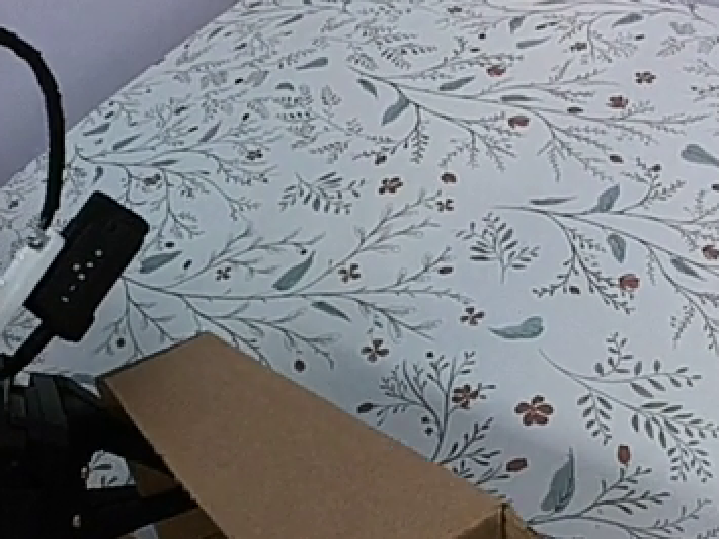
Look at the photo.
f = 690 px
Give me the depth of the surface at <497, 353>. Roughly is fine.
35 cm
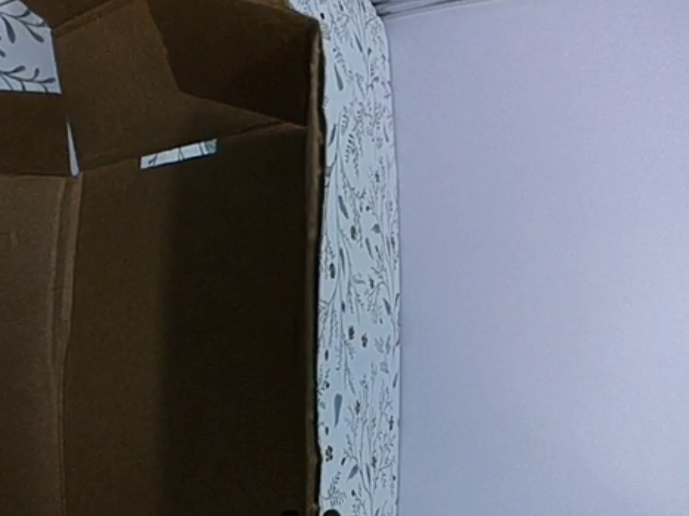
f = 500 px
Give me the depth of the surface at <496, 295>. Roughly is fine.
64 cm
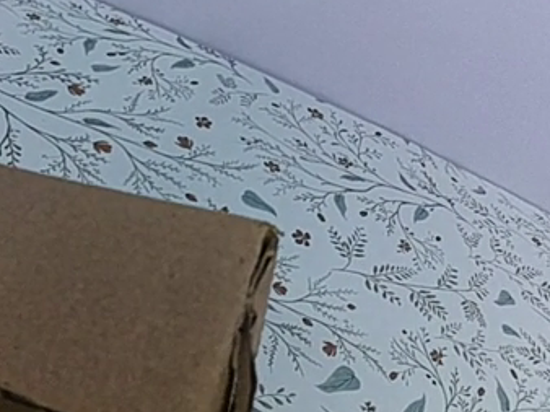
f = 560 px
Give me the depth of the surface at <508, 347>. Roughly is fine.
45 cm
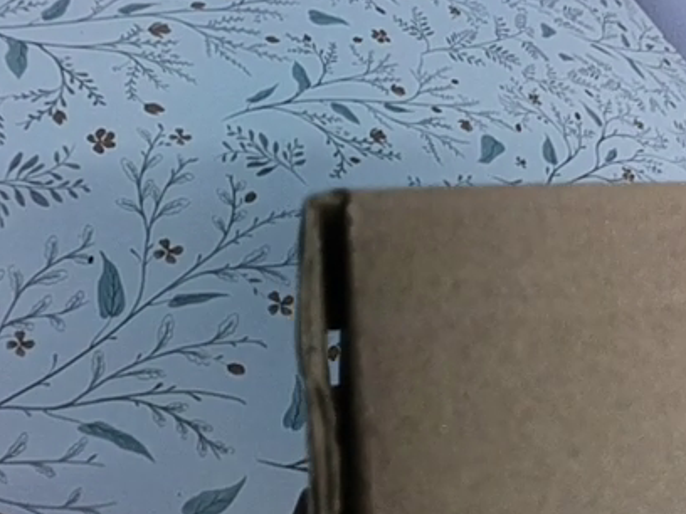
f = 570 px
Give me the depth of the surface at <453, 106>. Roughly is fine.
41 cm
